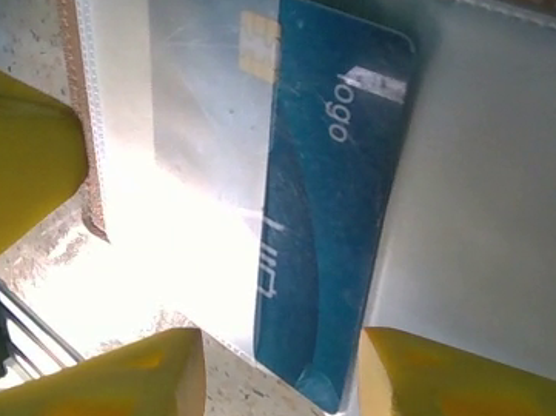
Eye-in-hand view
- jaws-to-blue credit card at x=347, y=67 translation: Right by 1 cm, up by 4 cm, forward by 2 cm
